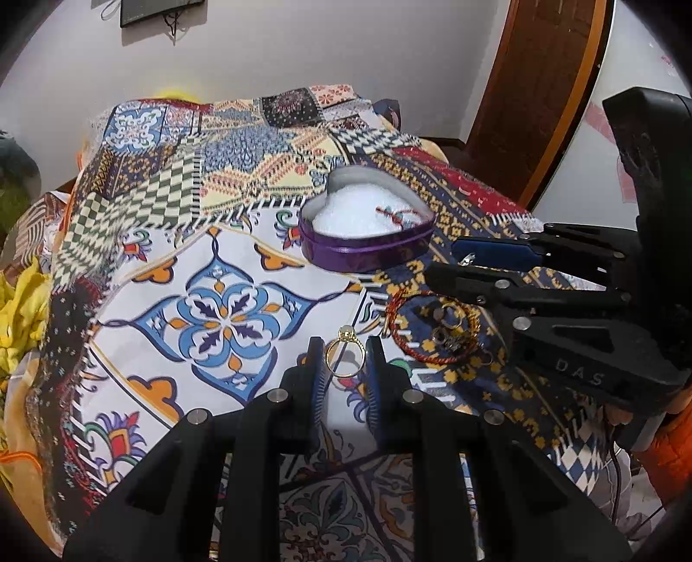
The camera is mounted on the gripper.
[request] Could you estimate how much farther the spot at <476, 232> is from the camera than the spot at <158, 383>?
(A) 20.8 centimeters (B) 58.0 centimeters (C) 34.8 centimeters (D) 12.5 centimeters
[reply] D
[request] Tell me the distance from the viewpoint to the spot at <459, 273>.
(A) 12.6 centimeters (B) 8.2 centimeters
[reply] A
[request] From the viewpoint of this shot, is the spot at <194, 316> under 8 centimeters away?
(A) No (B) Yes
[reply] A
[request] Does the spot at <427, 240> lie farther from the camera than the spot at <519, 91>?
(A) Yes (B) No
[reply] B
[request] What's the camera depth reading for the spot at <503, 75>?
(A) 75.3 centimeters (B) 122.6 centimeters (C) 46.2 centimeters
[reply] B
